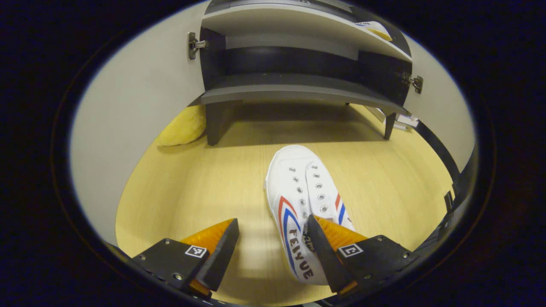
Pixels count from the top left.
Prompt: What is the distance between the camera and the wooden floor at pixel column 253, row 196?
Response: ~19.4cm

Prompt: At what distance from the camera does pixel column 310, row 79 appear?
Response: ~26.0cm

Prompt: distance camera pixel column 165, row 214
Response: ~15.7cm

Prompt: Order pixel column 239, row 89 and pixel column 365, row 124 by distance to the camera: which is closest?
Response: pixel column 239, row 89

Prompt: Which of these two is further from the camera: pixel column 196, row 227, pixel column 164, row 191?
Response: pixel column 164, row 191

